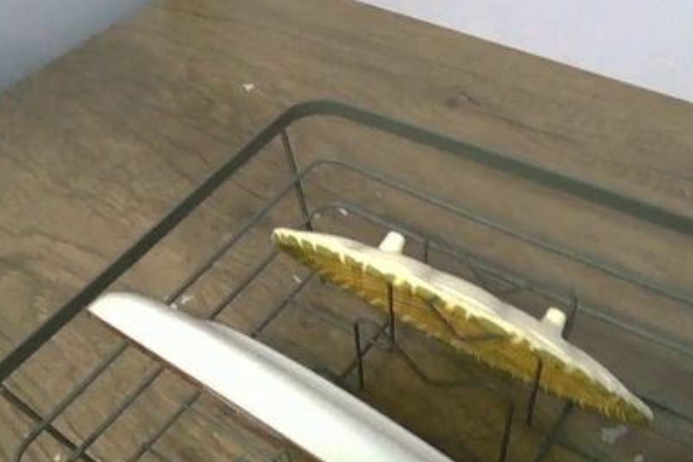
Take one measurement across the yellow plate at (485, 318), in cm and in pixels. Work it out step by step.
Actual size ≈ 13.0 cm
Edge pixels: (294, 229), (622, 384)
Size in pixels = sqrt((622 - 294)^2 + (384 - 229)^2) = 363 px
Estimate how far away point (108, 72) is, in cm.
64.6
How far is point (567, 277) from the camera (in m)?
0.42
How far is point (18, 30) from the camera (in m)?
0.70
